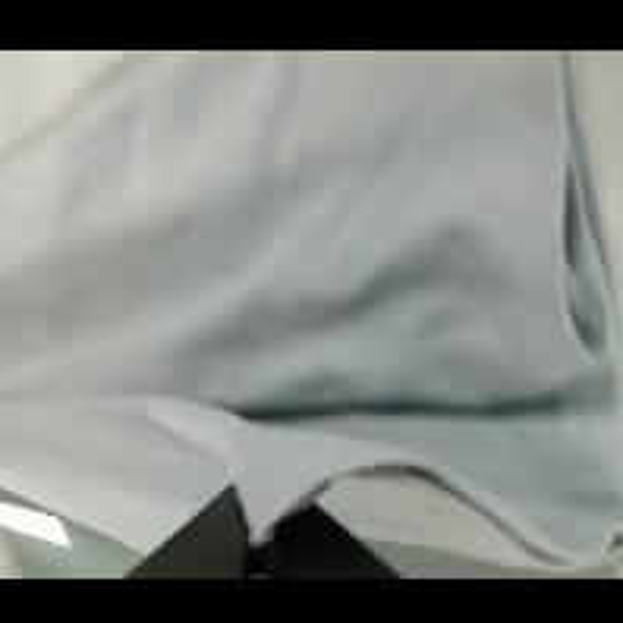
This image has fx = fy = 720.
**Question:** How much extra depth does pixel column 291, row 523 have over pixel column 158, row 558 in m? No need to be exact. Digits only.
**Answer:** 0.02

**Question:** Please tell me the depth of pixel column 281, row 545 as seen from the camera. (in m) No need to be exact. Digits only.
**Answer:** 0.15

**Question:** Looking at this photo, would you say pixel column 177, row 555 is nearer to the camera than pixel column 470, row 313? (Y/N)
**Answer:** Y

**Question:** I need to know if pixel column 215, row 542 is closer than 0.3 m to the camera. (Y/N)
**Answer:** Y

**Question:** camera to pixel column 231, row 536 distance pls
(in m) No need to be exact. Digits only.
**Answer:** 0.15

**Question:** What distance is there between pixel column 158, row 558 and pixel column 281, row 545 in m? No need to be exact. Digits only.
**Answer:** 0.03

